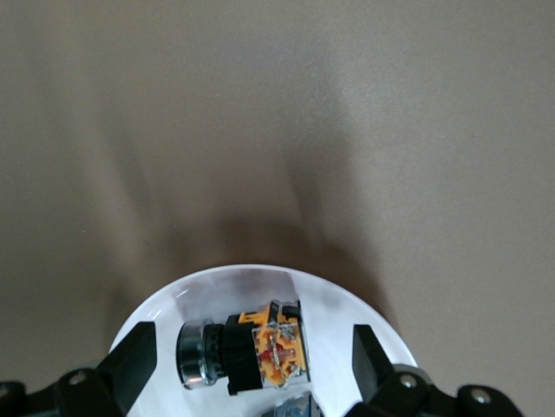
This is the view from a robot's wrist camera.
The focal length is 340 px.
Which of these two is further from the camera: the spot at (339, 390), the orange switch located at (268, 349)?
The spot at (339, 390)
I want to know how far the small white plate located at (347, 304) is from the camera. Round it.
19cm
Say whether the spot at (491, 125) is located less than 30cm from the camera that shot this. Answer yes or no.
Yes
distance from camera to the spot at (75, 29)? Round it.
18cm
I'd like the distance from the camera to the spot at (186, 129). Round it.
18cm
